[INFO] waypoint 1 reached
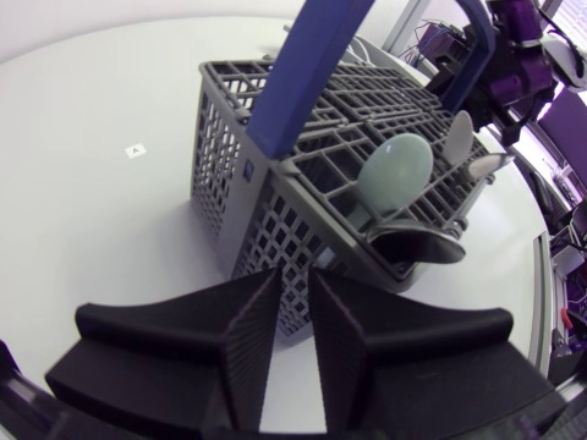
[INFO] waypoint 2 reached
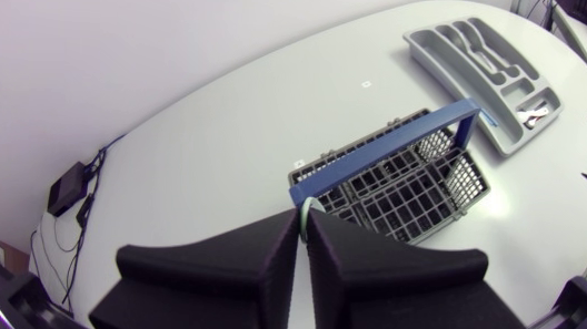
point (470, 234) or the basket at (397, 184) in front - The basket at (397, 184).
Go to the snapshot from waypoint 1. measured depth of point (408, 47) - 1.279 m.
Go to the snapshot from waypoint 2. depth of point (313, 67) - 0.582 m.
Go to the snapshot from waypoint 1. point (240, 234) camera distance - 0.142 m.
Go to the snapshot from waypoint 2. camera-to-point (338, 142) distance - 0.463 m.
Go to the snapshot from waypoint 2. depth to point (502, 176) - 0.338 m.
